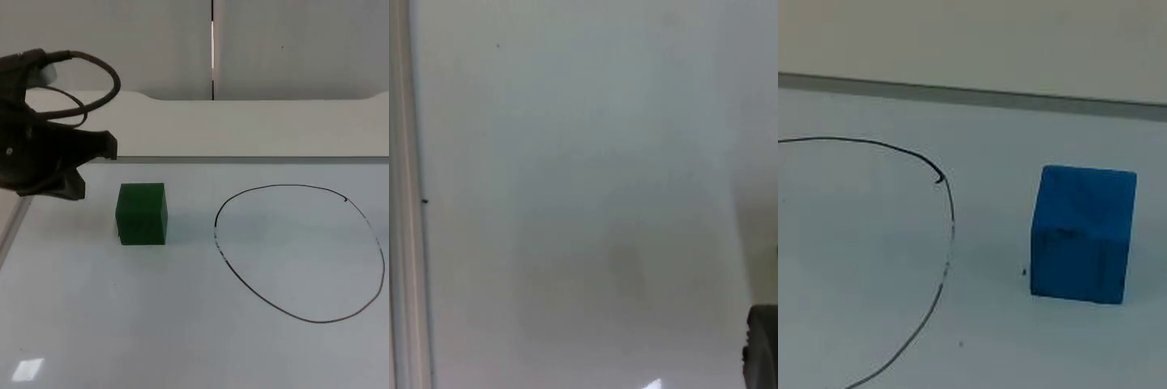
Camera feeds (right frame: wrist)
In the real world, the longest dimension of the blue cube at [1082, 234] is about 68 millimeters.
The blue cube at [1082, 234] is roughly 48 millimeters across.
